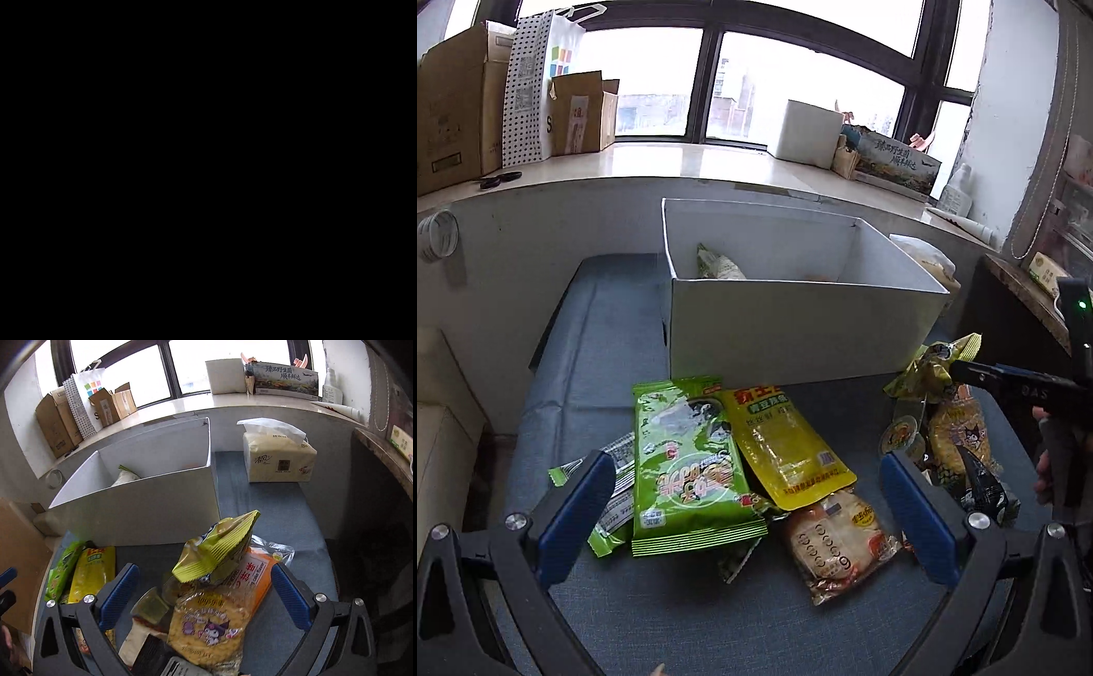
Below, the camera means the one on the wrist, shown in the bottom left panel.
* **farther of the tissue pack at x=278, y=459 and the point at x=230, y=447:** the point at x=230, y=447
* **the orange pack at x=258, y=572 observed depth:** 16.9 centimetres
* **Distance (the tissue pack at x=278, y=459, the yellow cartoon-printed pack at x=211, y=624):** 26.9 centimetres
* **camera-to-yellow cartoon-printed pack at x=211, y=624 distance:** 12.5 centimetres
